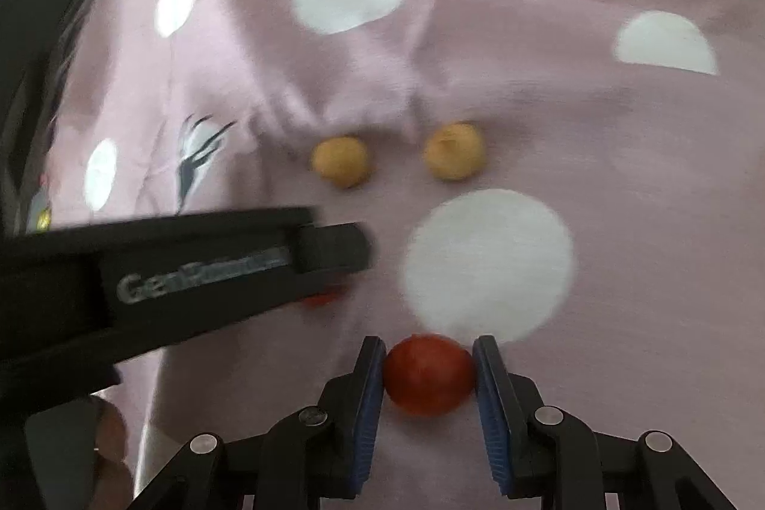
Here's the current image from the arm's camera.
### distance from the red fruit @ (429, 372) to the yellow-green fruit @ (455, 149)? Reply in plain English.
Straight-line distance, the red fruit @ (429, 372) to the yellow-green fruit @ (455, 149): 9.3 centimetres.

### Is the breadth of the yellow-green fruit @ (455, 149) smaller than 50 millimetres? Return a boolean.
True

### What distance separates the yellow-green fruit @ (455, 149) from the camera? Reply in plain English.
The distance from the camera to the yellow-green fruit @ (455, 149) is 15.4 centimetres.

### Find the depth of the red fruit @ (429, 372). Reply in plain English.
The estimated depth of the red fruit @ (429, 372) from the camera is 10.6 centimetres.

